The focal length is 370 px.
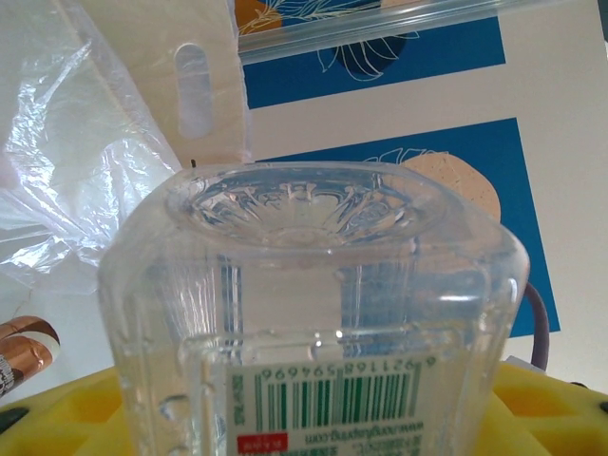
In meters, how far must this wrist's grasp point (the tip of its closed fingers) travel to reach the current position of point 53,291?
0.484

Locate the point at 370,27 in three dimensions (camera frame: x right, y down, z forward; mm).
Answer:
(136, -411, 761)

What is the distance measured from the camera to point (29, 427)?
0.059 metres

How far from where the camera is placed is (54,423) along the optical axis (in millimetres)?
60

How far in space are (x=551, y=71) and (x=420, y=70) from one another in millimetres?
264

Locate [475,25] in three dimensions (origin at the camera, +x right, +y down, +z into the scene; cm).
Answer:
(35.0, -41.5, 75.8)

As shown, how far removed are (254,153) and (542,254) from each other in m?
0.606

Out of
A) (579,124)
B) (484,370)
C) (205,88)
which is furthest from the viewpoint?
(579,124)

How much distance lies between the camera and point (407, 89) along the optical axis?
2.473 ft

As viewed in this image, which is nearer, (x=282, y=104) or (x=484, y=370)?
(x=484, y=370)

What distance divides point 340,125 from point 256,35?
24.9 centimetres

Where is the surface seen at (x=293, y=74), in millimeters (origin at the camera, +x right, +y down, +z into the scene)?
(-24, -317, 773)

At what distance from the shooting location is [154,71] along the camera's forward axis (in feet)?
1.028

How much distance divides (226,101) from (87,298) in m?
0.377

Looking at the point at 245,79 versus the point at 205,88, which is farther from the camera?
the point at 245,79

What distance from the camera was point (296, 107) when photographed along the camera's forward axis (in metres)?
0.769

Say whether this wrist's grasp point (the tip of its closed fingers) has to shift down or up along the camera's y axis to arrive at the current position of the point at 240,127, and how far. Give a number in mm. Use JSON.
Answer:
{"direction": "up", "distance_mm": 115}

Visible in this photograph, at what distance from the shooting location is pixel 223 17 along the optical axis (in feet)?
1.026

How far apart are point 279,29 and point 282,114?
0.167m

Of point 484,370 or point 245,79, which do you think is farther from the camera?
point 245,79

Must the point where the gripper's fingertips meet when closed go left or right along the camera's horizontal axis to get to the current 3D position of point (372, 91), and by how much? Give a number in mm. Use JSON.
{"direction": "right", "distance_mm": 137}

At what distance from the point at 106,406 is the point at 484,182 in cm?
77.7

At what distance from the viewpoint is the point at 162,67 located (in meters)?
0.314

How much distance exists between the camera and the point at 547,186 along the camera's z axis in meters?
0.730

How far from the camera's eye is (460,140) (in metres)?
0.740

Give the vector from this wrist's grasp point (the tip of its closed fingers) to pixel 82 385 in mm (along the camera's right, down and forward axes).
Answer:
(-46, -3, -19)

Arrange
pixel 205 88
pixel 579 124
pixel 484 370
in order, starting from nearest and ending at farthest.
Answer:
pixel 484 370 → pixel 205 88 → pixel 579 124
